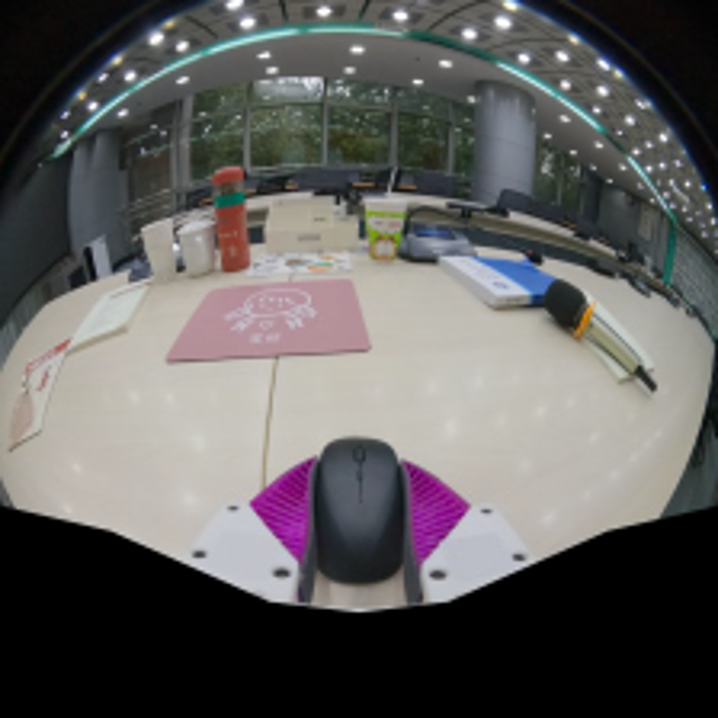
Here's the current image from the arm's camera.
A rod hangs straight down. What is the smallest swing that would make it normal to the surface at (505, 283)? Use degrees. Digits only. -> 2
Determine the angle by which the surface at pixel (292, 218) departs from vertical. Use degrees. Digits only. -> 61
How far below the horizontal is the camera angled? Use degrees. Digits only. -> 38
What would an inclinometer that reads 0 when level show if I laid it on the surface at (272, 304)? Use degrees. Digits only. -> 2
